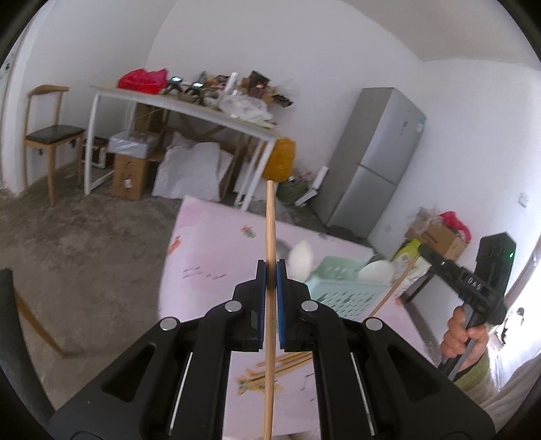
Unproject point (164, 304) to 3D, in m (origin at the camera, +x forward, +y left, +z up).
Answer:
(0.308, 0.190, -0.157)

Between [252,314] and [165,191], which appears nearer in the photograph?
[252,314]

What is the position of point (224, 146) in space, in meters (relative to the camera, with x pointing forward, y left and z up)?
(1.739, 0.423, 0.611)

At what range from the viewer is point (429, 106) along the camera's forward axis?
1.674m

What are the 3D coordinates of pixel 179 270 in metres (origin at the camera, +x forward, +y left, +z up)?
(0.371, 0.181, -0.108)

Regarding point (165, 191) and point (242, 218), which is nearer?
point (242, 218)

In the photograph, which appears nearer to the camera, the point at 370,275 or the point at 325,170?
the point at 370,275

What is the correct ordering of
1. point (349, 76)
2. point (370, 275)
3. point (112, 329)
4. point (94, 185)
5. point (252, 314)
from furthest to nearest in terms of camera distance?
point (349, 76), point (94, 185), point (112, 329), point (370, 275), point (252, 314)

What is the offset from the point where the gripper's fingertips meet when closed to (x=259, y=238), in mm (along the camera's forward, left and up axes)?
(453, 33, -29)

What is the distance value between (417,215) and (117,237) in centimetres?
210.7

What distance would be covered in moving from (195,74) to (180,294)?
226.8 cm

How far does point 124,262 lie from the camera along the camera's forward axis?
0.799 meters

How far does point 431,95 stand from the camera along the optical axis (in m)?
1.654

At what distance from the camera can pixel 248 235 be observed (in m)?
0.572

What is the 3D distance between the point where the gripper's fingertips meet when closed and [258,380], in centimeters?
23.1

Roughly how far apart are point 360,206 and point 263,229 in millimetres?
1714

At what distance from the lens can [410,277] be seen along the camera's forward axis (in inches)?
46.69

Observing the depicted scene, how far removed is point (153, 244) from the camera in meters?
0.999

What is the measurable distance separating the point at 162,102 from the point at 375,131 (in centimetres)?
177.1

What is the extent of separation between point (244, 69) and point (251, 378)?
93.60 inches

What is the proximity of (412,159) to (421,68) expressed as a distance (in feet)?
5.057

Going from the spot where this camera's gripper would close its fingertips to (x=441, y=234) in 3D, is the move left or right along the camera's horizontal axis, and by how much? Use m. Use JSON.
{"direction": "right", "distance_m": 1.263}

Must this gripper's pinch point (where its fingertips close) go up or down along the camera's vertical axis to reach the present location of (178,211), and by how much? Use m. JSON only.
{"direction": "up", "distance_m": 0.066}

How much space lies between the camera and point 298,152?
2277 millimetres

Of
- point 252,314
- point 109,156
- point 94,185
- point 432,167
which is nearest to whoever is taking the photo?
point 252,314

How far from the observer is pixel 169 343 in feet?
0.217

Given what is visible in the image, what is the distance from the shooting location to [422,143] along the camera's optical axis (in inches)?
69.36
